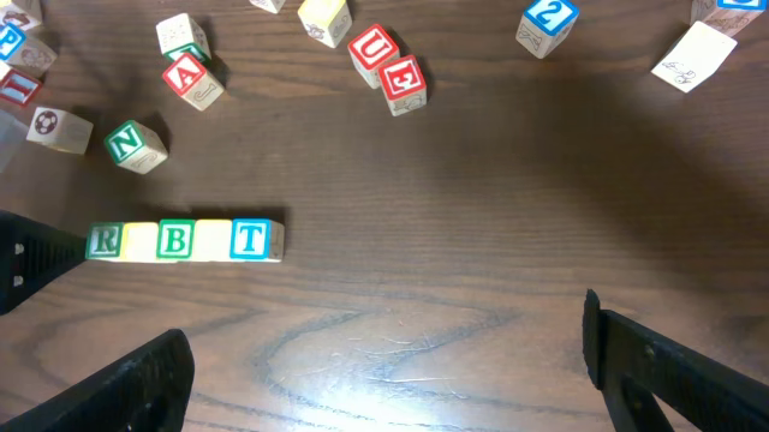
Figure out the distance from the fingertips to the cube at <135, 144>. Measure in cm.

30.7 cm

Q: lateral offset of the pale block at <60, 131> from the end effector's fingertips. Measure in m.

left 0.272 m

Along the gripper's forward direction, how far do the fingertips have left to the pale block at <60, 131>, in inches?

9.9 in

